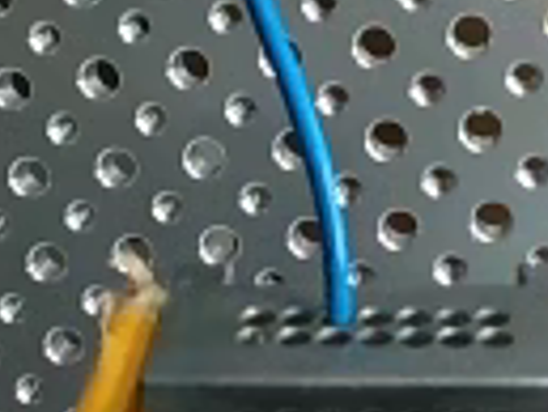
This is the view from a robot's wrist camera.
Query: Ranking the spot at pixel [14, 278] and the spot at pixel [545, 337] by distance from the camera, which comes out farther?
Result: spot at pixel [14, 278]
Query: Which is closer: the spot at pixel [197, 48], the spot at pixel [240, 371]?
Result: spot at pixel [240, 371]
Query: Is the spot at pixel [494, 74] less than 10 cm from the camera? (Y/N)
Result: N
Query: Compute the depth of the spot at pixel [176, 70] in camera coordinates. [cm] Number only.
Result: 27
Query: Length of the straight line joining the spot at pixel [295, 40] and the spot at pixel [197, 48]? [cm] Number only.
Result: 2
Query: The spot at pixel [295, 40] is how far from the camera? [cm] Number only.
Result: 27
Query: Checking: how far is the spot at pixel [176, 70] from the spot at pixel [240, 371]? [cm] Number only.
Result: 17
